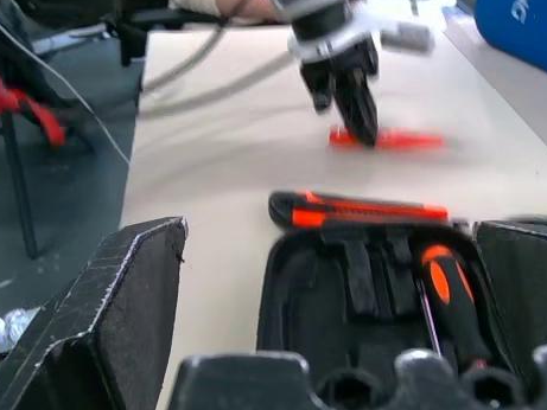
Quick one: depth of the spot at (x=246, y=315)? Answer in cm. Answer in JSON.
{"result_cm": 30.0}

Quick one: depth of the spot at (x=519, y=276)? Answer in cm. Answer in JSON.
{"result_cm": 8.2}

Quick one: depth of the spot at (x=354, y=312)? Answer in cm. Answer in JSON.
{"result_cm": 27.9}

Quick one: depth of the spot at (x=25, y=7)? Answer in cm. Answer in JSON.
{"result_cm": 31.8}

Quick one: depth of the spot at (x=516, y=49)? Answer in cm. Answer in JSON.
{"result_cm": 55.5}

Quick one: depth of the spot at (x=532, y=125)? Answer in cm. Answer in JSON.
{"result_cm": 45.4}

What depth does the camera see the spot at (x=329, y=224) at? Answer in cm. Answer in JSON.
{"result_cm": 31.9}

